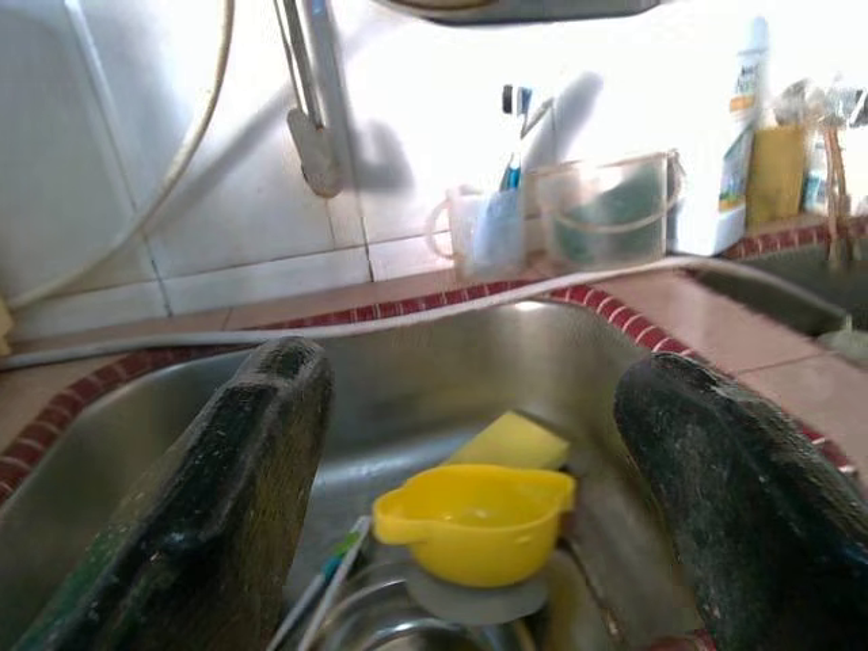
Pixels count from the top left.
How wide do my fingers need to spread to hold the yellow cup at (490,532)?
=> 11.4 cm
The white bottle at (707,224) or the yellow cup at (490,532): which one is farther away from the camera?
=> The white bottle
